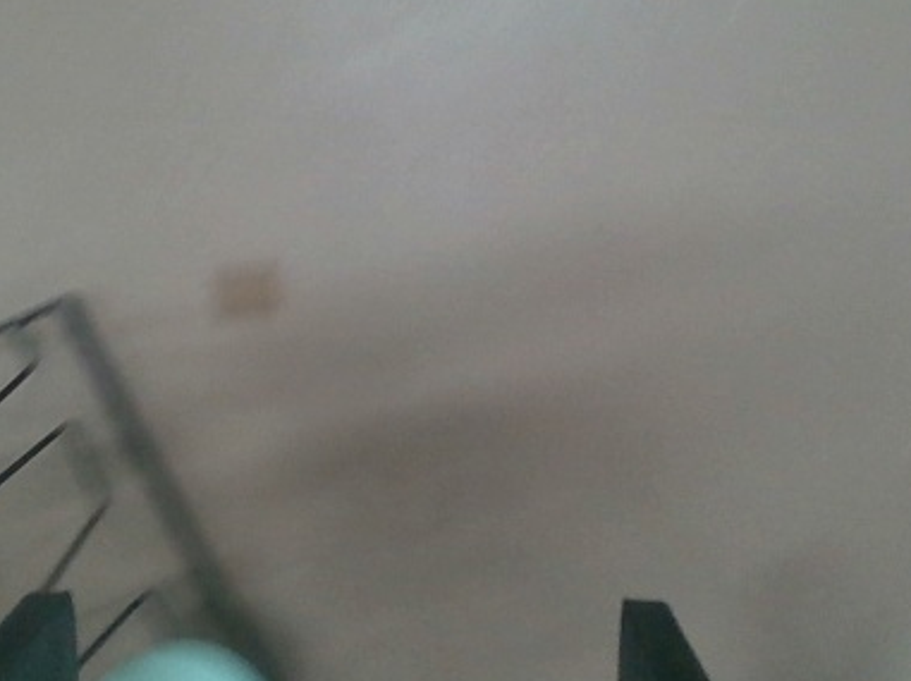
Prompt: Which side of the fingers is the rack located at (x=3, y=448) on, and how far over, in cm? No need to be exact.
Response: 18 cm left

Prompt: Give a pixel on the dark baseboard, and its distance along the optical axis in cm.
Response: This photo doesn't show any dark baseboard.

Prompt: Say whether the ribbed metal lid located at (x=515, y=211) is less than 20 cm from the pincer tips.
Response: I can't see the ribbed metal lid here.

